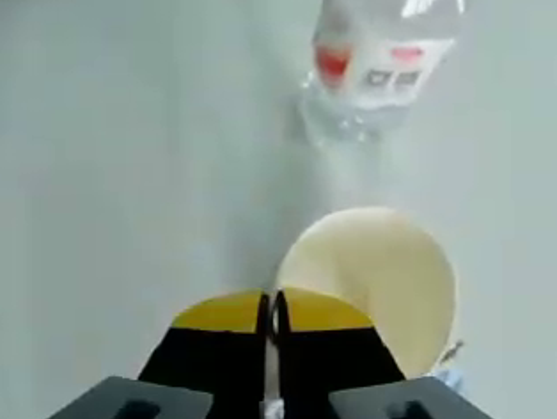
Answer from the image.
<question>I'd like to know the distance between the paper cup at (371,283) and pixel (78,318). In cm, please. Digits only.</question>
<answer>15.2</answer>
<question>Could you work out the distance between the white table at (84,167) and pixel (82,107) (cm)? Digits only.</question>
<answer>4.4</answer>
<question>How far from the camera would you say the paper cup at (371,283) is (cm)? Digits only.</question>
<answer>13.2</answer>
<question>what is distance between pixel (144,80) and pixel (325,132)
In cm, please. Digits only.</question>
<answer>12.2</answer>
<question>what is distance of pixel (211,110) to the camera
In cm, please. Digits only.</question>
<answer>22.3</answer>
